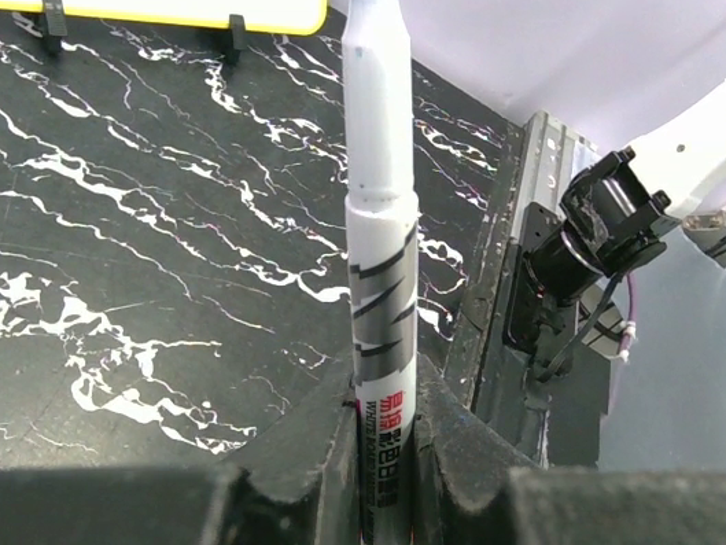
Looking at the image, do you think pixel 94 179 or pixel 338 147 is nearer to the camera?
pixel 94 179

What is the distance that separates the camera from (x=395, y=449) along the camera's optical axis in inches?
3.99

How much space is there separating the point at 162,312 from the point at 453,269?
0.838ft

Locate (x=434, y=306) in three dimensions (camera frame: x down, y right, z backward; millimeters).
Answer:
(29, 60, -494)

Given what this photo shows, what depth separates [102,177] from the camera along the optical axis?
0.426 metres

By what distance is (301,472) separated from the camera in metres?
0.075

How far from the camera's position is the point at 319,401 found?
107 millimetres

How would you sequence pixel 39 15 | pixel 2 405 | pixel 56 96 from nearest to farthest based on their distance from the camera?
pixel 2 405 → pixel 56 96 → pixel 39 15

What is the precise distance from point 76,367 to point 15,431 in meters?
0.046

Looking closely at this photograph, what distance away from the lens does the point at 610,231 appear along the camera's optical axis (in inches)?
18.33

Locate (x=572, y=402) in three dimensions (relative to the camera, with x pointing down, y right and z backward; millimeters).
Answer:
(112, 181, -496)

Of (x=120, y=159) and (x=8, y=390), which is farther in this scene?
(x=120, y=159)

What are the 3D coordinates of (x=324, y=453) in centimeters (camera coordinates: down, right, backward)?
(2.5, -0.5, -8.3)

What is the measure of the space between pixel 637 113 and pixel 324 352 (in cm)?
54.2

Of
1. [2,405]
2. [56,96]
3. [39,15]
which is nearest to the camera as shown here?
[2,405]

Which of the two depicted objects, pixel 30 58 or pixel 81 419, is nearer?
pixel 81 419

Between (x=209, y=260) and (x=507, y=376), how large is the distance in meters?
0.253

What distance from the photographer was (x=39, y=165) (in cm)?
41.1

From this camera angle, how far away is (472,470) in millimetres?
75

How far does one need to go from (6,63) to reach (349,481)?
47.5 cm

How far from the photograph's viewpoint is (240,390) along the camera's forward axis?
0.379 meters

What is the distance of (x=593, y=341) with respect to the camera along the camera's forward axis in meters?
0.552

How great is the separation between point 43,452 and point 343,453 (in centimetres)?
28.7
